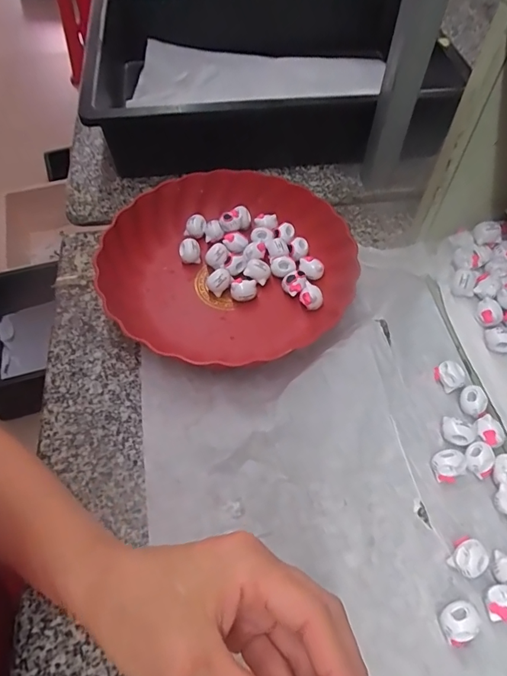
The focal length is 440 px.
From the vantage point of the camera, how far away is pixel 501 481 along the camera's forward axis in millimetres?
342

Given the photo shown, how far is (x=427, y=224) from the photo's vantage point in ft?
1.497

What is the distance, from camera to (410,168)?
0.530 m

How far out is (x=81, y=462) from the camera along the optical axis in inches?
14.28

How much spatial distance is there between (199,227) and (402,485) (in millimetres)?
332

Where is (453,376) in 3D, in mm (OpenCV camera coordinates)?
(176, 34, 390)

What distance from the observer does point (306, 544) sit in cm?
33.0

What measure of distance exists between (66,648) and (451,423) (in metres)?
0.327

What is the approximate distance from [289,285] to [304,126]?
1.114 feet

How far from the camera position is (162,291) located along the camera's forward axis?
461 mm

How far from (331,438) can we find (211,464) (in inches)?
4.00

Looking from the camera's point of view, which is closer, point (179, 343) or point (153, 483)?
point (153, 483)

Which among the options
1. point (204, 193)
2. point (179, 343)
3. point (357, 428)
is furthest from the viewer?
point (204, 193)

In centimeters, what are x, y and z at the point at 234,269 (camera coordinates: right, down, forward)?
(-2.0, -7.1, 45.9)

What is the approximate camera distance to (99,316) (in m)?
0.444

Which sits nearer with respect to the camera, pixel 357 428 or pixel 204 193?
pixel 357 428

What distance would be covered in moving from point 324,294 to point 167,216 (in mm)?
197

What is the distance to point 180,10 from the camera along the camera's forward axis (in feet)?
2.144

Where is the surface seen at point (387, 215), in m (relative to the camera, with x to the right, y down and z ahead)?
(0.161, -0.146, 0.529)

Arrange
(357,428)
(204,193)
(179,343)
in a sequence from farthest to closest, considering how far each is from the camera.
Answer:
(204,193), (179,343), (357,428)

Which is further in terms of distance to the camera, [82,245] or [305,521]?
[82,245]

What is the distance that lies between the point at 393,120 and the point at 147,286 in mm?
318

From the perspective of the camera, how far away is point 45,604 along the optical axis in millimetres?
308
